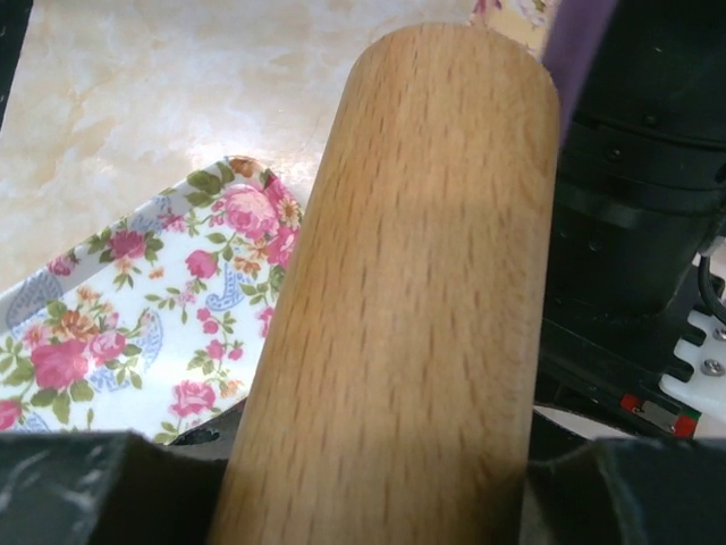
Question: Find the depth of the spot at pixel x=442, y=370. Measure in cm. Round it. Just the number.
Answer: 6

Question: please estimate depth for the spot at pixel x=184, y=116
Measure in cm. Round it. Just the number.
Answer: 28

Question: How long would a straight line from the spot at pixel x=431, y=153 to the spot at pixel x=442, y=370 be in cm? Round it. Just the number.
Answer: 4

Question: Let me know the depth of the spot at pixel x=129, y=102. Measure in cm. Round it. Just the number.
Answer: 28

